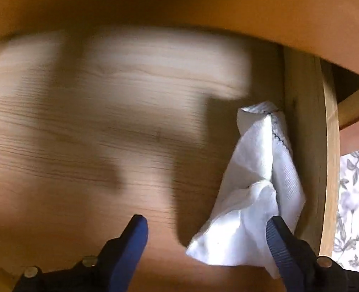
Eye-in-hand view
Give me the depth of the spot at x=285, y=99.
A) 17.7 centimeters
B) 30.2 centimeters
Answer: A
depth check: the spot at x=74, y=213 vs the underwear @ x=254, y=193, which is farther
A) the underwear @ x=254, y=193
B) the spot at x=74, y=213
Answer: B
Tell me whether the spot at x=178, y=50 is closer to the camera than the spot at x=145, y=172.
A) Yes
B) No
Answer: B
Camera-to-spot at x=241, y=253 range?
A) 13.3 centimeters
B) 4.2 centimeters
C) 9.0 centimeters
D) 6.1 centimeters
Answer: A
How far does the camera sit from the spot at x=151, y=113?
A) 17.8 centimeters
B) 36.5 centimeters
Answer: A
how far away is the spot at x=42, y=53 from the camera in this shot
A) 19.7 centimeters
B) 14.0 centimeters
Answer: A
